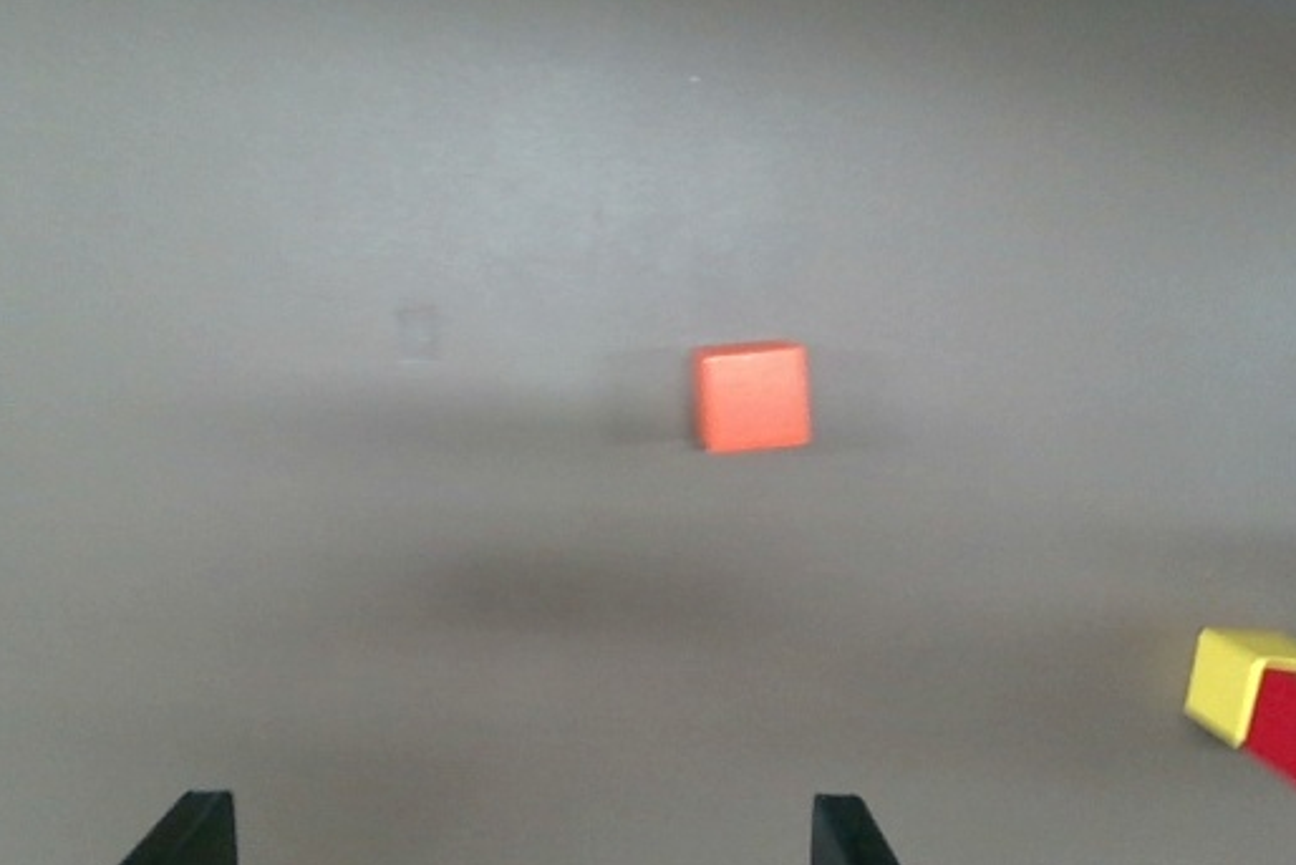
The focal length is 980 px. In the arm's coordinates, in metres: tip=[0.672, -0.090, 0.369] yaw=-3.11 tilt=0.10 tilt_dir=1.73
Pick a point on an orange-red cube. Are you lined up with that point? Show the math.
Orange-red cube: at (750, 387)
Spot straight below the gripper: (560, 432)
Error right in the image ≈ 0.097 m
Error up in the image ≈ 0.029 m
Image right, in the arm's axes = (cos(yaw), sin(yaw)) = (cos(-3.11), sin(-3.11)) = (-1.000, -0.032)
Image up, in the arm's axes = (-sin(yaw), cos(yaw)) = (0.032, -1.000)
Move = error right × image right + error up × image up = 0.097 × (-1.000, -0.032) + 0.029 × (0.032, -1.000) = (-0.096, -0.032) m
New position = tip + move = (0.672, -0.090) + (-0.096, -0.032) = (0.576, -0.122) m
Distance to move = √((-0.096)² + (-0.032)²) = 0.101 m
Lined up (within 0.02 m)? 0.101 ≥ 0.02, so no
